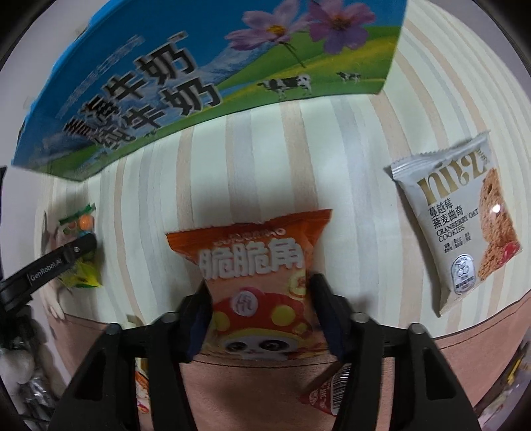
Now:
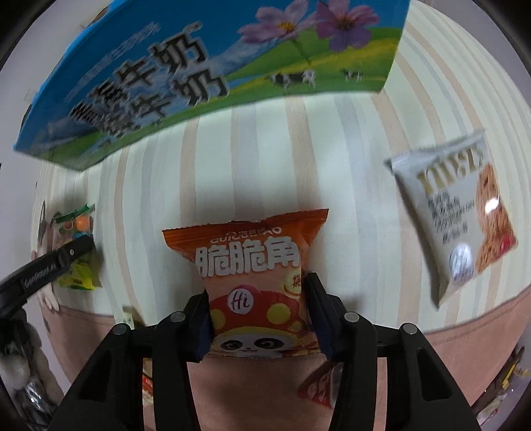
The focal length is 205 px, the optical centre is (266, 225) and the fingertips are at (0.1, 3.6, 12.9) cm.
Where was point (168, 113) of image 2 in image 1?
[161, 124]
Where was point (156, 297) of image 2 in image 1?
[157, 301]
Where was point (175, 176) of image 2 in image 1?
[171, 185]
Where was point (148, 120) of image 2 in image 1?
[142, 131]
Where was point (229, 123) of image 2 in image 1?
[224, 131]
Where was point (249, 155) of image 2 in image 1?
[242, 162]
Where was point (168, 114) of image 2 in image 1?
[161, 125]
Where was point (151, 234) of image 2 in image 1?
[150, 241]
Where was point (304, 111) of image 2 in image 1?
[300, 117]
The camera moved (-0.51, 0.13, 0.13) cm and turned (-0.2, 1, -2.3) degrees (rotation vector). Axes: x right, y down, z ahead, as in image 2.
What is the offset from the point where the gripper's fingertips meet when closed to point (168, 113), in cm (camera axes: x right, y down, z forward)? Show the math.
In image 1: (161, 124)
Lens distortion: too large to triangulate
Estimated depth ≈ 12.4 cm
Right of the camera ≈ -7.4 cm
Down from the camera ≈ -8.4 cm
Offset = (right, down, depth) - fingertips = (-7.4, -8.4, 12.4) - (0.1, 3.6, 12.9) = (-7.5, -12.0, -0.5) cm
If I closed now, would that point be between the fingertips? no
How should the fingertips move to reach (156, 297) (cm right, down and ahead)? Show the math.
In image 1: (157, 301)
Lens distortion: too large to triangulate
Estimated depth ≈ 12.7 cm
Right of the camera ≈ -8.0 cm
Down from the camera ≈ 5.3 cm
Offset = (right, down, depth) - fingertips = (-8.0, 5.3, 12.7) - (0.1, 3.6, 12.9) = (-8.1, 1.7, -0.2) cm
If I closed now, would that point be between the fingertips? no
